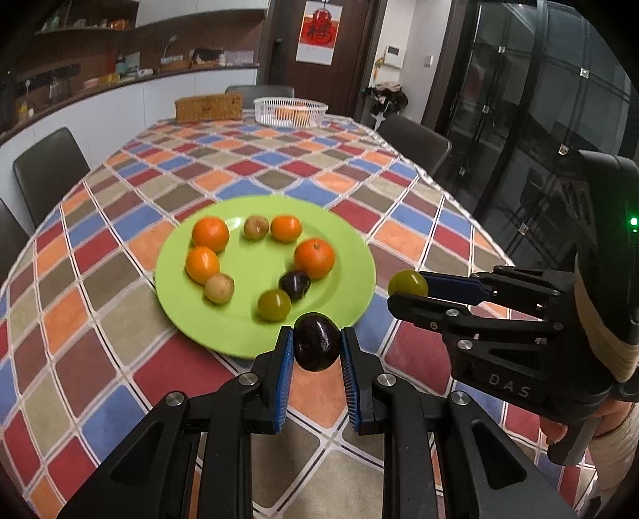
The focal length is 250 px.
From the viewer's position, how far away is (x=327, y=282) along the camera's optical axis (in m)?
0.239

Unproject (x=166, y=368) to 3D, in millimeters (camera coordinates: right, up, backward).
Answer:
(-118, -76, -156)

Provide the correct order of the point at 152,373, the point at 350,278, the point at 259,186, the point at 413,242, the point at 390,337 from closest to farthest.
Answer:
the point at 152,373 → the point at 390,337 → the point at 350,278 → the point at 413,242 → the point at 259,186

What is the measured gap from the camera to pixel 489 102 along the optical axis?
0.983 meters

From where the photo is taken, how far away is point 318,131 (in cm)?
70.0

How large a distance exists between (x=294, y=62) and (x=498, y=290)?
2.412 m

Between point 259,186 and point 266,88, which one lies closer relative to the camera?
point 259,186

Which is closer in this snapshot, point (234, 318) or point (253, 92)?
point (234, 318)

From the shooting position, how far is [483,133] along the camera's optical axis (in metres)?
1.124

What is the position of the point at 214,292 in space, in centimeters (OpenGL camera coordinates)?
(-8.3, -1.8, -18.8)

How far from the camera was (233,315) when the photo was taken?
0.640ft

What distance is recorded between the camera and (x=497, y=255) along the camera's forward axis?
350 millimetres

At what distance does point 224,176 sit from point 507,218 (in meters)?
1.399

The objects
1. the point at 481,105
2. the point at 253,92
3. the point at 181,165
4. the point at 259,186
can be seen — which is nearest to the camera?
the point at 259,186

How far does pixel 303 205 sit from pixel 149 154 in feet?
1.528

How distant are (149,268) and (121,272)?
3.8 cm

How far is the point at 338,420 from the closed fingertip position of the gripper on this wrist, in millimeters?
78

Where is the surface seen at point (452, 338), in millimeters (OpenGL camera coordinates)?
(68, -34, -106)

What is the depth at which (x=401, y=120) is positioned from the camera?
699mm

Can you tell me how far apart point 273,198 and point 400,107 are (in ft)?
6.638

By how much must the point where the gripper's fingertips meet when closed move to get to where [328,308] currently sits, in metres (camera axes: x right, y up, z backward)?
(0.010, 0.003, -0.077)

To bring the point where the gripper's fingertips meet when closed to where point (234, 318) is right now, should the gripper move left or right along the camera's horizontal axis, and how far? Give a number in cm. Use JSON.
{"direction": "left", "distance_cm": 6.7}

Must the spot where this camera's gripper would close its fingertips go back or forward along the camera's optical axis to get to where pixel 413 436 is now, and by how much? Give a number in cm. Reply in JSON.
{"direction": "back", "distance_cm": 7.9}

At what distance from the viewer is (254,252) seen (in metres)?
0.254

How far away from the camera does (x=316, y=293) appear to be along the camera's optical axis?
228mm

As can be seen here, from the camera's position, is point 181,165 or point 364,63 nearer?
point 181,165

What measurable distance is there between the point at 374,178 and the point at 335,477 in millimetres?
484
